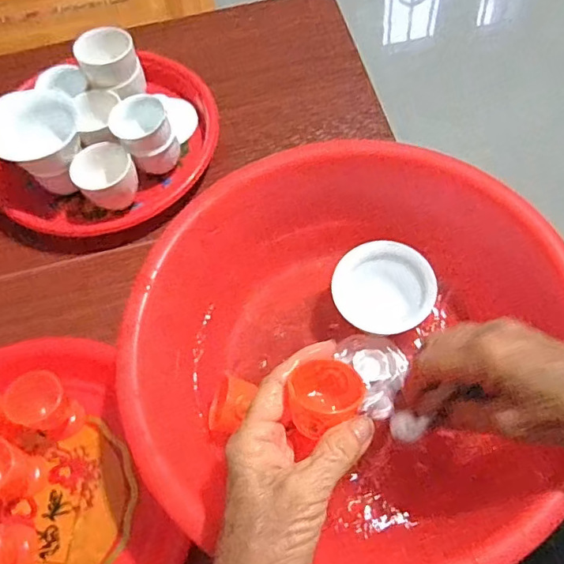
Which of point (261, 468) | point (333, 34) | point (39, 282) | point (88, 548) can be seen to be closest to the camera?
point (261, 468)

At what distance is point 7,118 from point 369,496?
466 millimetres

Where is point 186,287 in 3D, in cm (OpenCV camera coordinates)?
(-7.4, 0.7, 41.3)

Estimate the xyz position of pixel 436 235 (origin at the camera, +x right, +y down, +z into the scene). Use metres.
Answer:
(0.132, -0.037, 0.424)

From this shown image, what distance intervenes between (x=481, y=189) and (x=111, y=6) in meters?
0.62

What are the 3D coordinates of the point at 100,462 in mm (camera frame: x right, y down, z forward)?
(-145, 149, 415)

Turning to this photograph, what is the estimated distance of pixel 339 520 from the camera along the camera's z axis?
1.111 feet

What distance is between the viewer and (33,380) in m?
0.41

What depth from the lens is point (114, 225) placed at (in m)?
0.53

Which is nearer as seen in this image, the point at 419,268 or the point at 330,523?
the point at 330,523

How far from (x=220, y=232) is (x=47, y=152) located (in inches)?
8.05

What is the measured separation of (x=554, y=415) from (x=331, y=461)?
0.387ft

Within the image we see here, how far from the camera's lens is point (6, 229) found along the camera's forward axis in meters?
0.54

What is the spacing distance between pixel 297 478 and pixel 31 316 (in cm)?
35.0

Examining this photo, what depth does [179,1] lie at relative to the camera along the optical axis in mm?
746

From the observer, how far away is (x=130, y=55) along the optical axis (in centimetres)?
54.9

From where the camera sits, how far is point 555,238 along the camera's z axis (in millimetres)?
353

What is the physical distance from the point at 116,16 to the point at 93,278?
1.400ft

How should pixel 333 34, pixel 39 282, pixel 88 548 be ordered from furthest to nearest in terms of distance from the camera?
pixel 333 34, pixel 39 282, pixel 88 548

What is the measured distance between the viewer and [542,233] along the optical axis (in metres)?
0.36

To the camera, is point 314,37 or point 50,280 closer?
point 50,280

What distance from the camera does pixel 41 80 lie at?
0.57 metres

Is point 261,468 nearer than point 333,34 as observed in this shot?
Yes
